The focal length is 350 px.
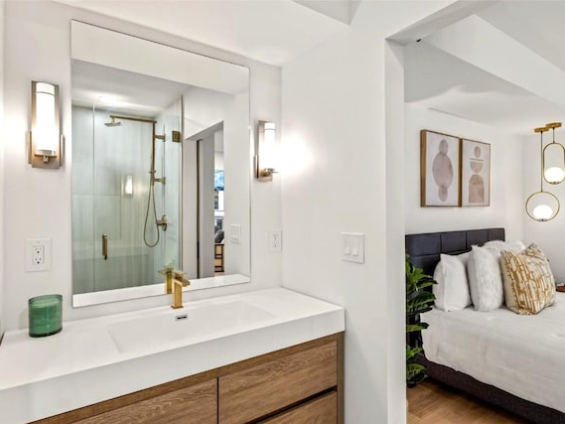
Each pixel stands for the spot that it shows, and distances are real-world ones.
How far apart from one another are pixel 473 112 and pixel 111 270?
3191 millimetres

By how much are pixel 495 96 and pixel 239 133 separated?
2081 millimetres

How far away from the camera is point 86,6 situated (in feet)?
4.52

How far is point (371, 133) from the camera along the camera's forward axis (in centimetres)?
144

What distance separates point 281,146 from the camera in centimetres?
196

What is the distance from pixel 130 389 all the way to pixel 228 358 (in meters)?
0.31

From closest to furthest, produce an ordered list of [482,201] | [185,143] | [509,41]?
[185,143] < [509,41] < [482,201]

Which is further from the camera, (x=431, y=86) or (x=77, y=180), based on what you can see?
(x=431, y=86)

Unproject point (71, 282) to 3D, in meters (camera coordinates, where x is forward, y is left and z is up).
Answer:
(1.38, 0.82, -0.28)

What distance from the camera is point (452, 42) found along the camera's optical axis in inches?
72.4

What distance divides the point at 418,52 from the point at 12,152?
1.94 meters

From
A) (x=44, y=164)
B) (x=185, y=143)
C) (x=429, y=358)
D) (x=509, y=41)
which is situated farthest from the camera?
(x=429, y=358)

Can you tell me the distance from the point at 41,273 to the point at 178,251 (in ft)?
1.79

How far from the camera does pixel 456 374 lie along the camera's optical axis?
2.45m

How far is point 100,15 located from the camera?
1.45 meters

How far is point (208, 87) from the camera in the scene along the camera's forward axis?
1.77 metres

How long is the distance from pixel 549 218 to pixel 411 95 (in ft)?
8.54

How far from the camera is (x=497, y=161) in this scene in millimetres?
3887

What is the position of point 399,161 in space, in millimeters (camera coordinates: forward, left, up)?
(1418, -470, 203)

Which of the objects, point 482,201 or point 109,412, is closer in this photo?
point 109,412

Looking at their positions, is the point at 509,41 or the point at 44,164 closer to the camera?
the point at 44,164

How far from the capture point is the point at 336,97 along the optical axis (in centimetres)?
161

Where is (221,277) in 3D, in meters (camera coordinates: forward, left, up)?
(1.78, 0.31, -0.33)
